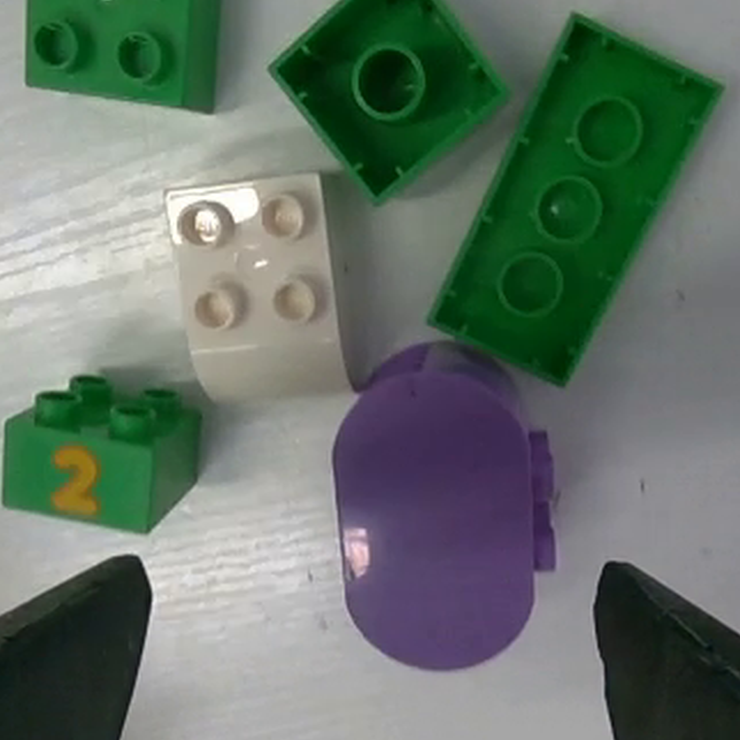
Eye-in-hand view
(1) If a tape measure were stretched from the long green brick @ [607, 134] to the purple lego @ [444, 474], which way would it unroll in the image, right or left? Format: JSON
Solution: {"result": "left"}
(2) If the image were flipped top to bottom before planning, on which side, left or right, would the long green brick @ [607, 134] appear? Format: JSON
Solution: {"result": "right"}
